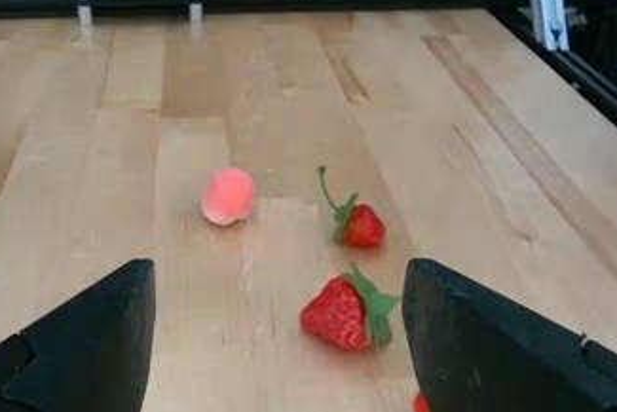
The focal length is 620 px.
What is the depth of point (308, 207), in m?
0.361
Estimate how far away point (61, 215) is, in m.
0.355
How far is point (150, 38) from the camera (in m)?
0.562
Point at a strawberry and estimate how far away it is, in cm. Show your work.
Location: (342, 318)
Edges: (321, 292), (387, 343)
Size in pixels = sqrt((387 - 321)**2 + (343 - 292)**2) = 83 px
True size ~ 3.6 cm
Distance = focal length * true size / size in pixels = 620 * 3.6 / 83 = 26.9 cm
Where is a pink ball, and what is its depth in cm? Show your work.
Location: (228, 198)
Edges: (218, 225), (241, 169)
Size in pixels = sqrt((241 - 218)**2 + (225 - 169)**2) = 61 px
True size ~ 3.4 cm
Distance = focal length * true size / size in pixels = 620 * 3.4 / 61 = 34.6 cm
